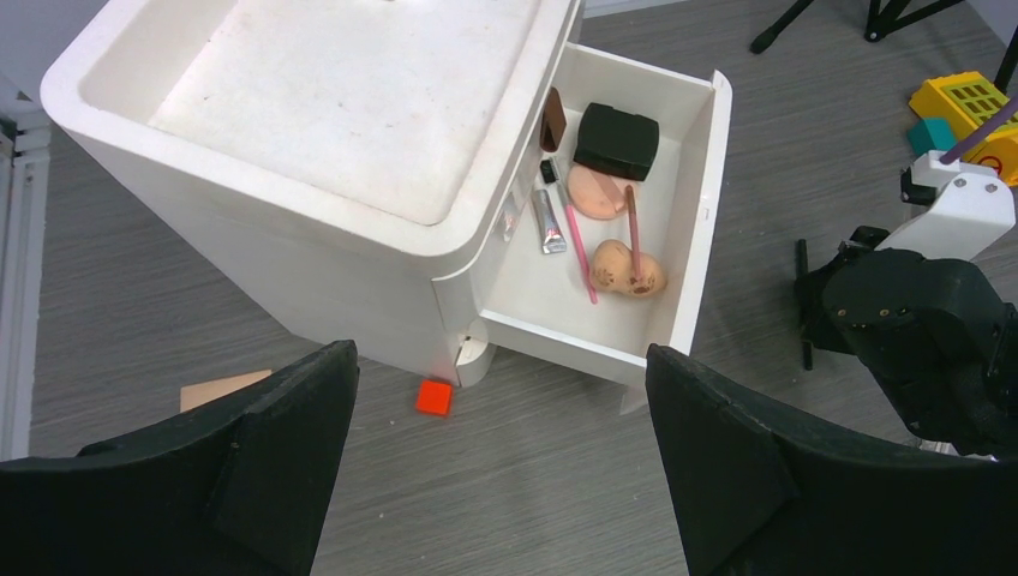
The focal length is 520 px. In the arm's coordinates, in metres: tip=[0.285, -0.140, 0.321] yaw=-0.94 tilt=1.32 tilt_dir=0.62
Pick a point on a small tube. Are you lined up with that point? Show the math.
Small tube: at (552, 243)
Spot straight below the gripper: (492, 475)
Error right in the picture ≈ 0.046 m
Error up in the picture ≈ 0.162 m
Picture right, in the arm's axes = (cos(yaw), sin(yaw)) = (cos(-0.94), sin(-0.94)) = (0.590, -0.808)
Picture up, in the arm's axes = (-sin(yaw), cos(yaw)) = (0.808, 0.590)
Move = error right * picture right + error up * picture up = 0.046 * (0.590, -0.808) + 0.162 * (0.808, 0.590) = (0.158, 0.058) m
Target = tip + move = (0.285, -0.140) + (0.158, 0.058) = (0.443, -0.082) m
Length of the move = sqrt(0.158^2 + 0.058^2) = 0.168 m
Lined up (within 0.02 m)? 0.168 >= 0.02, so no
